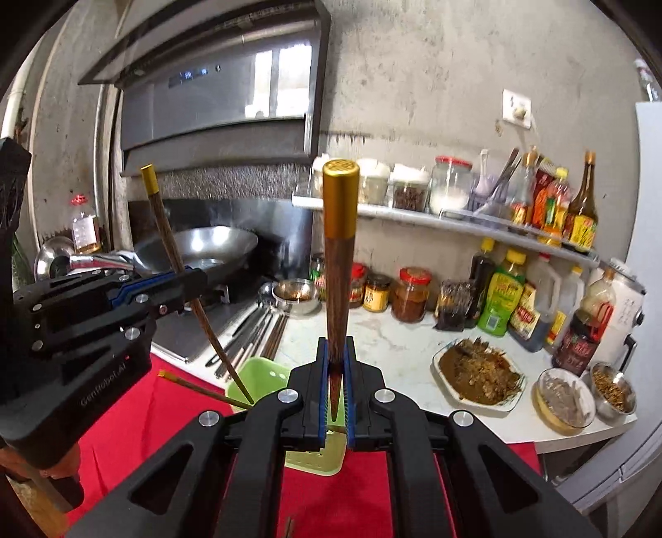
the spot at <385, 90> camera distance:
19.6 inches
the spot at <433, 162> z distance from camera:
21.6 inches
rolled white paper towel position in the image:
No rolled white paper towel in view
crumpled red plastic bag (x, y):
Not in frame
